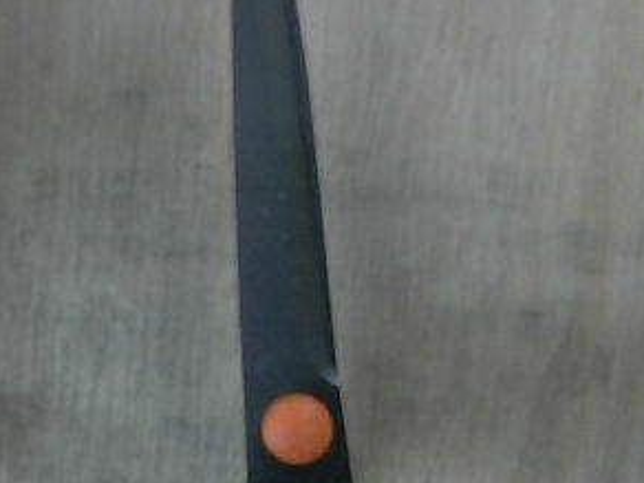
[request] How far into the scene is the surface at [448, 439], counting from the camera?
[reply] 16.8 cm
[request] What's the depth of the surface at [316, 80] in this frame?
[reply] 16.4 cm
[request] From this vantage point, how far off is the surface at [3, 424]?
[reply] 16.2 cm
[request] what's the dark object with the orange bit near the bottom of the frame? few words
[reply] a pair of scissors
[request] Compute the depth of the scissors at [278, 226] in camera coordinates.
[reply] 14.9 cm
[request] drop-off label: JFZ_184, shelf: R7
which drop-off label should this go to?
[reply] It should go to drop-off label JFZ_184.
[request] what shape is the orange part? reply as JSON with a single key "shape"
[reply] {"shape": "circle"}
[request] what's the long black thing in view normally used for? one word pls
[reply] Cutting
